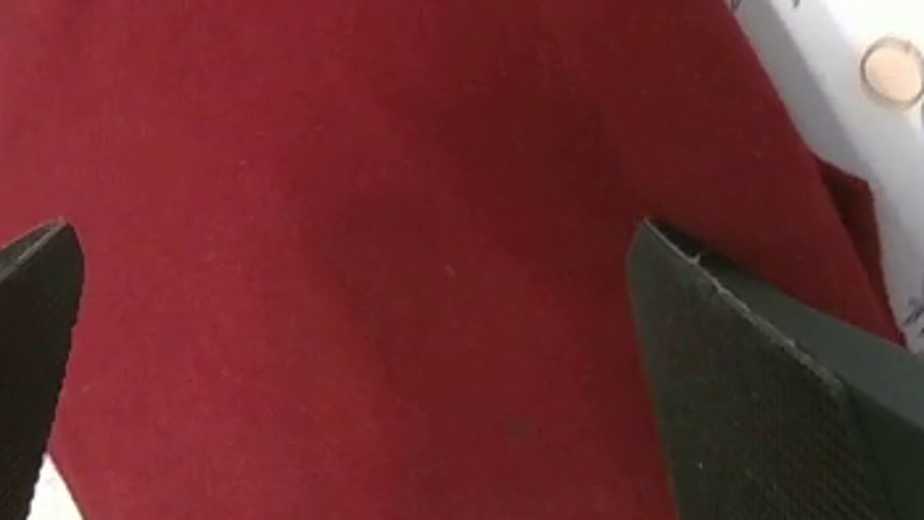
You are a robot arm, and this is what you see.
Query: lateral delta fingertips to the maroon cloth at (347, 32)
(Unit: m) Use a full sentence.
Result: The TCP must translate sideways to align with the maroon cloth, by 0.002 meters left.
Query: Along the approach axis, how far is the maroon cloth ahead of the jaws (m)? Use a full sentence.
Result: Measured along the approach axis, the fingertips are short of the maroon cloth by 0.055 meters.
